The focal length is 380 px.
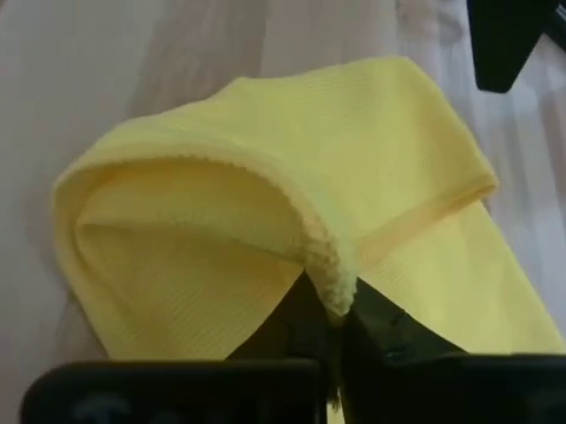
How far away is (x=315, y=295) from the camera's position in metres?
0.084

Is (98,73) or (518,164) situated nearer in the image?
(98,73)

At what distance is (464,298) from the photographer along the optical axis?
192 millimetres

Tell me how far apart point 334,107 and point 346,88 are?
15 mm

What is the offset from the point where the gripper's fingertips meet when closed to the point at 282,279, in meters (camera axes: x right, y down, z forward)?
(-0.011, 0.003, 0.017)

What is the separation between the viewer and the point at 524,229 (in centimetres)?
25.9

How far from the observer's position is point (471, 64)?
0.290 metres

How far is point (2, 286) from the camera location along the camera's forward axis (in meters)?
0.100

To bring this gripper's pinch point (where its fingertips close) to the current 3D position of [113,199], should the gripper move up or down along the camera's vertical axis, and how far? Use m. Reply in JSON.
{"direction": "up", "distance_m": 0.023}

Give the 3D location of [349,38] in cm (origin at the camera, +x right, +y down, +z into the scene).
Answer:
(3.8, -9.9, 21.7)

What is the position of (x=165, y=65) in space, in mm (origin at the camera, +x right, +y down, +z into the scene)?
(-45, -57, 147)

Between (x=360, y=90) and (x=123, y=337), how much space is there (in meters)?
0.149

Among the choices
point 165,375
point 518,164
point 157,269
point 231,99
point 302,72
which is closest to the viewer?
point 165,375

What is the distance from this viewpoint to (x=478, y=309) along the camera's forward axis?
0.640 ft

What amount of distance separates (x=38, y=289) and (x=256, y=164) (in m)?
0.069

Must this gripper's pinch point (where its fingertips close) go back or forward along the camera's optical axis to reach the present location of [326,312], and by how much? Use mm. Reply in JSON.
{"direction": "back", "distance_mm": 32}

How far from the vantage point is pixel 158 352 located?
111 millimetres

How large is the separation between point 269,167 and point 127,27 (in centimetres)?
8.6

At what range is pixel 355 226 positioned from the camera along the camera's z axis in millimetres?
157

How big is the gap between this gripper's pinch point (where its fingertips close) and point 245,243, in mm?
26

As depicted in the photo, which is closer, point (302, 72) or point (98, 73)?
point (98, 73)

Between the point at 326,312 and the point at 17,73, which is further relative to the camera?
the point at 17,73

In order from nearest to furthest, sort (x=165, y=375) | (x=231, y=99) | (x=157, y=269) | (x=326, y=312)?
(x=165, y=375) → (x=326, y=312) → (x=157, y=269) → (x=231, y=99)

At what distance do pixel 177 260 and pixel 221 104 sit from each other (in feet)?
0.211

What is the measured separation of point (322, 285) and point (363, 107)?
0.394ft

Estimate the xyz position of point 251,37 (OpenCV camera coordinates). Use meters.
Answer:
(-0.014, -0.081, 0.176)

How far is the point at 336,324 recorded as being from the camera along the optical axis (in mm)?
83
